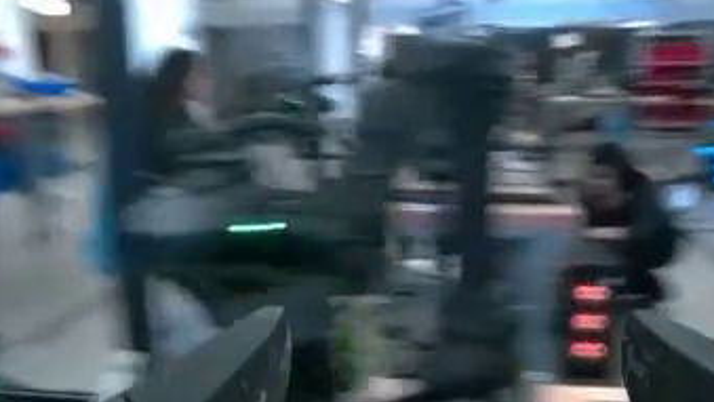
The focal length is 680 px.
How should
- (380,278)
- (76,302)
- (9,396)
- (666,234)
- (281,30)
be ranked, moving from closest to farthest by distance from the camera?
(380,278)
(9,396)
(666,234)
(76,302)
(281,30)

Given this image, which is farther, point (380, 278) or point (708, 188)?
point (708, 188)

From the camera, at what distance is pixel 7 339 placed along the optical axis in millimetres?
3242

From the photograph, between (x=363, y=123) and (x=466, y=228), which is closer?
(x=363, y=123)

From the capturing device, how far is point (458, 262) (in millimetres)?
652

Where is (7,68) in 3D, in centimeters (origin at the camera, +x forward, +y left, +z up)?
(448.9, 218.9, 83.0)

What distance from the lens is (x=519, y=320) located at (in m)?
0.660

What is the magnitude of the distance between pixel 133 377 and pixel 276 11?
367.8 centimetres

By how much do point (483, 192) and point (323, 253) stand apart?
0.239m

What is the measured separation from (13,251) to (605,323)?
3.753 m

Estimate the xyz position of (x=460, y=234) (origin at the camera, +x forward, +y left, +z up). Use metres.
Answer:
(0.643, -0.098, -0.032)

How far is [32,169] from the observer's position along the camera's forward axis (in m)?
4.769

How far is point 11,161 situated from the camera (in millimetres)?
4693

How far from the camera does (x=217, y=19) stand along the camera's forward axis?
407.1 cm

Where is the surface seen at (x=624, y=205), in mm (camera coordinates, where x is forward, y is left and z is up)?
(3059, -1218, -19)

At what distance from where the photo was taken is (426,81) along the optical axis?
0.529 meters

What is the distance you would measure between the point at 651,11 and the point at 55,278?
13.491 ft

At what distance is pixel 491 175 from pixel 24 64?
4.590 metres

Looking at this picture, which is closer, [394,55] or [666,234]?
[394,55]

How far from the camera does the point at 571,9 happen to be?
4.489 metres

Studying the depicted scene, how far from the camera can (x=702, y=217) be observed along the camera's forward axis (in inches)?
195.87

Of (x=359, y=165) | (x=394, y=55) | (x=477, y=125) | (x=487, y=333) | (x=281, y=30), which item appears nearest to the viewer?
(x=359, y=165)

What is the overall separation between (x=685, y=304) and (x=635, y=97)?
1.669 meters
